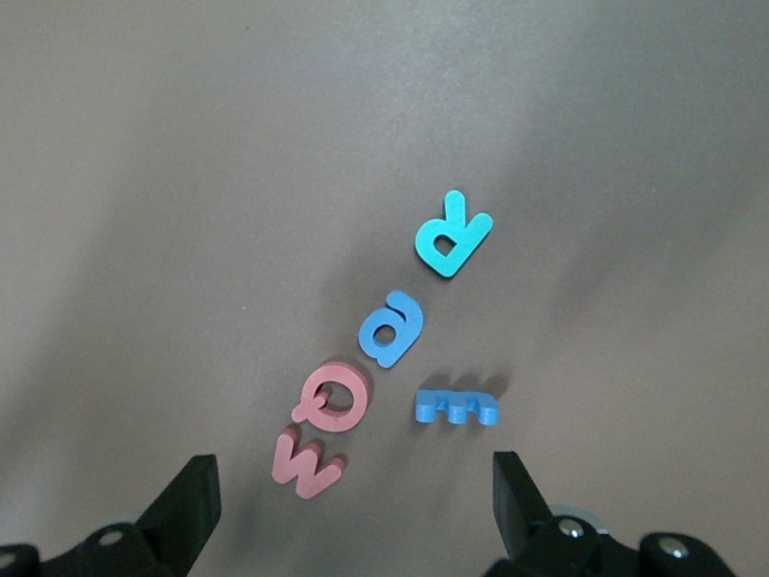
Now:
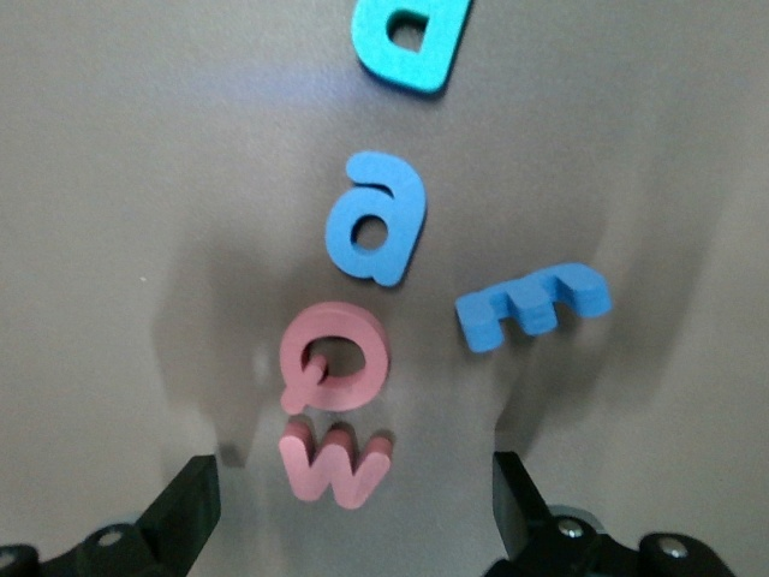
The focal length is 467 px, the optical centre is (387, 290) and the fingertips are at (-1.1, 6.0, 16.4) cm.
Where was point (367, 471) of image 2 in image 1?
[323, 476]
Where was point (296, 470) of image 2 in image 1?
[281, 459]
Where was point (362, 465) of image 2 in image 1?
[322, 471]
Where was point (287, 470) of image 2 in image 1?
[275, 457]
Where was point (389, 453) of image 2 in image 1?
[342, 469]
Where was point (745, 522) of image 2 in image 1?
out of view
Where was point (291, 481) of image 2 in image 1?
[274, 465]
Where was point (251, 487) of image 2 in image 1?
[253, 465]
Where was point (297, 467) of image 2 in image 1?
[282, 457]
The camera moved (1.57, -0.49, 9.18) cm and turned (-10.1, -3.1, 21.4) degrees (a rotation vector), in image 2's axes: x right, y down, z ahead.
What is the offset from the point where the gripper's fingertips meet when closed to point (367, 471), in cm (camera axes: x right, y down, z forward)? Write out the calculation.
Same point in image 1: (323, 476)
Lens distortion: small
Corrected for the turn = (323, 476) rotated by (10.1, 3.1, -21.4) degrees = (404, 393)
Parallax in y = 393 - 471 = -78 px
Pixels from centre = 393 - 290 = 103 px
Depth = (focal length × move down - pixels from centre × move ahead) / parallax = (467 × (-0.49) - 103 × 9.18) / (-78) = (-228.83 - 945.54) / (-78) = -1174.37 / (-78) = 15.1 cm
Right of the camera = (x - centre x) × depth / focal length = (367 - 387) × 15.1 / 467 = -0.6 cm
Down from the camera = (y - centre y) × depth / focal length = (471 - 290) × 15.1 / 467 = 5.9 cm
Offset = (right, down, depth) - fingertips = (-0.6, 5.9, 15.1) - (-1.1, 6.0, 16.4) = (0.5, -0.1, -1.3) cm
Between the fingers? yes
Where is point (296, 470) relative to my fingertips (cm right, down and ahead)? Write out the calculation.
Same point in image 1: (281, 459)
Lens distortion: small
Corrected for the turn = (281, 459) rotated by (10.1, 3.1, -21.4) degrees = (361, 392)
Parallax in y = 392 - 470 = -78 px
Pixels from centre = 392 - 290 = 102 px
Depth = (focal length × move down - pixels from centre × move ahead) / parallax = (467 × (-0.49) - 102 × 9.18) / (-78) = (-228.83 - 936.36) / (-78) = -1165.19 / (-78) = 14.9 cm
Right of the camera = (x - centre x) × depth / focal length = (296 - 387) × 14.9 / 467 = -2.9 cm
Down from the camera = (y - centre y) × depth / focal length = (470 - 290) × 14.9 / 467 = 5.7 cm
Offset = (right, down, depth) - fingertips = (-2.9, 5.7, 14.9) - (-1.1, 6.0, 16.4) = (-1.8, -0.3, -1.5) cm
Between the fingers? yes
